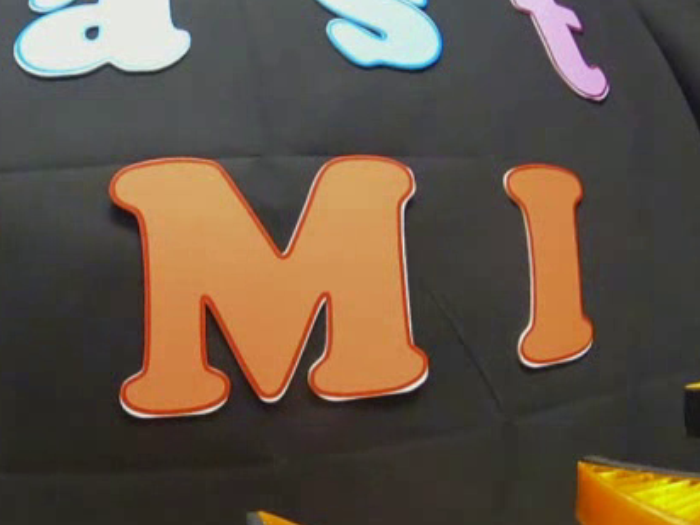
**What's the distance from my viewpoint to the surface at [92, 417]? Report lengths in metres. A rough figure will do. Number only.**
0.43

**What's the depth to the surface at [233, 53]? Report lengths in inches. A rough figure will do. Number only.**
21

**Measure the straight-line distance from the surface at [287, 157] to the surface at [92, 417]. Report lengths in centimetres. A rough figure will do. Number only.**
34

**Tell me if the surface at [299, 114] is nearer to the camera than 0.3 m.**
No.

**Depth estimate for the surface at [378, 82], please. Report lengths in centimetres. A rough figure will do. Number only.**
58

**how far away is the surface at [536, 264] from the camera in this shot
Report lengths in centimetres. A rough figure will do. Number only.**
61

